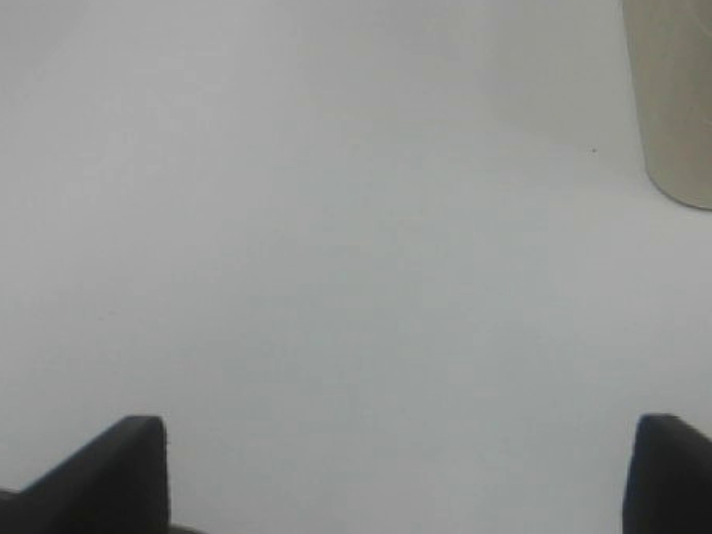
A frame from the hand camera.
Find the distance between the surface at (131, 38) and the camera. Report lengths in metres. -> 0.497
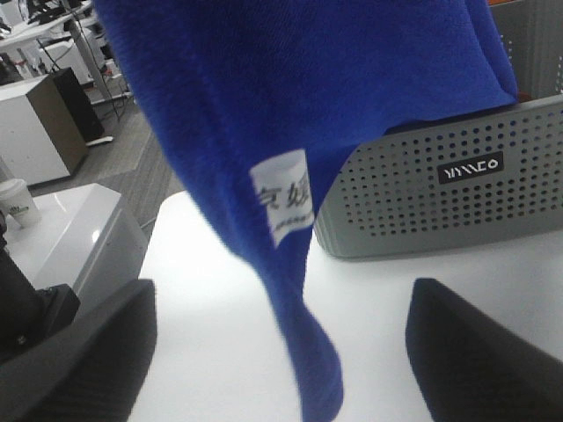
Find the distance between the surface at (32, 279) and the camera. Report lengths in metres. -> 1.101
